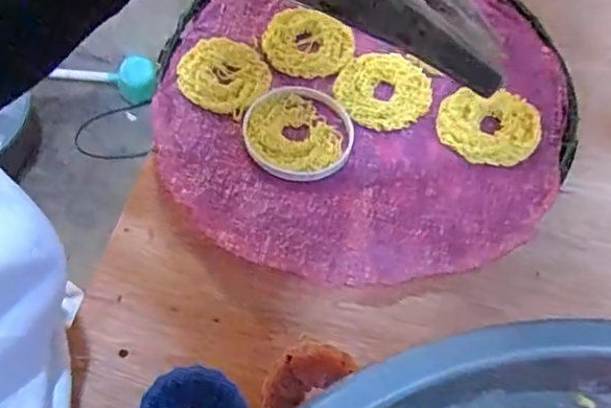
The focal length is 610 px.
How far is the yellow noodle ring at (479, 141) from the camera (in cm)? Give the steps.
Endpoints: (435, 127), (541, 127)
Real size: about 8.8 cm
Size in the image = 541 - 435 = 106 px
Depth = focal length * real size / size in the image = 610 * 8.8 / 106 = 50.6 cm
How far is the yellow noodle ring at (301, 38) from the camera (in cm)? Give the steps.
Endpoints: (259, 43), (355, 43)
Real size: about 8.6 cm
Size in the image = 355 - 259 = 96 px
Depth = focal length * real size / size in the image = 610 * 8.6 / 96 = 54.6 cm
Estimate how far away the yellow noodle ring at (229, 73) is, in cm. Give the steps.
Endpoints: (192, 46), (249, 103)
Real size: about 7.1 cm
Size in the image = sqrt((249 - 192)^2 + (103 - 46)^2) = 81 px
Depth = focal length * real size / size in the image = 610 * 7.1 / 81 = 53.5 cm
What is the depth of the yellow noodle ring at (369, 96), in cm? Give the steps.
Endpoints: (332, 91), (432, 91)
Real size: about 8.6 cm
Size in the image = 432 - 332 = 100 px
Depth = focal length * real size / size in the image = 610 * 8.6 / 100 = 52.5 cm
